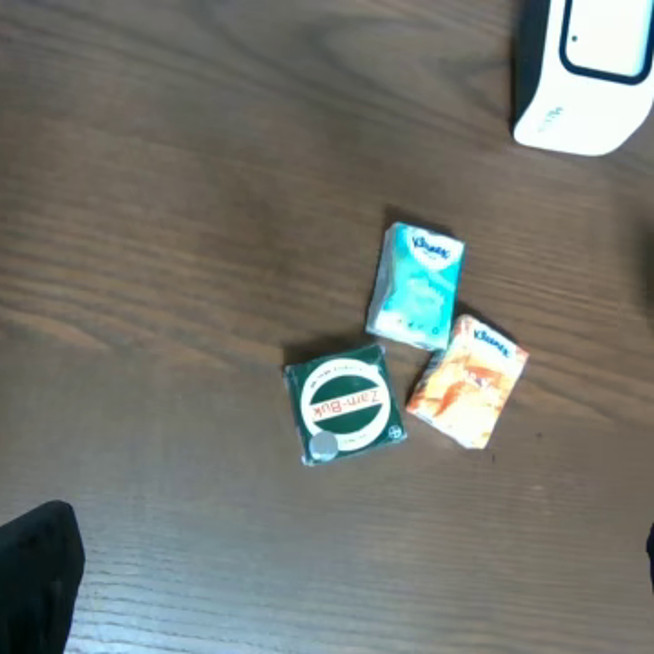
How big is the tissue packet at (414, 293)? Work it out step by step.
Real span ≈ 7.6 cm
Opposite edges: (404, 342), (429, 231)
Apparent span = sqrt((429 - 404)^2 + (342 - 231)^2) = 114 px
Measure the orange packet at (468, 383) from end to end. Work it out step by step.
Real span ≈ 7.4 cm
Opposite edges: (442, 431), (497, 333)
Apparent span = sqrt((497 - 442)^2 + (431 - 333)^2) = 112 px
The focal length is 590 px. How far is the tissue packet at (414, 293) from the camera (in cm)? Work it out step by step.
Depth = focal length * real span / apparent span = 590 * 7.6 / 114 = 39.3 cm
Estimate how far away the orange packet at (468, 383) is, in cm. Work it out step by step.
Depth = focal length * real span / apparent span = 590 * 7.4 / 112 = 39.0 cm
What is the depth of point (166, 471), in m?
0.35
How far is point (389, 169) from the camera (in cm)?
42.6
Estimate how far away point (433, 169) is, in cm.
43.4
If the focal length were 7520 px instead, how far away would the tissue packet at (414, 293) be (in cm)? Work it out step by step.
Depth = focal length * real span / apparent span = 7520 * 7.6 / 114 = 501.3 cm
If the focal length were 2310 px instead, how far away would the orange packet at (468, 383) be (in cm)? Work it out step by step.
Depth = focal length * real span / apparent span = 2310 * 7.4 / 112 = 152.6 cm
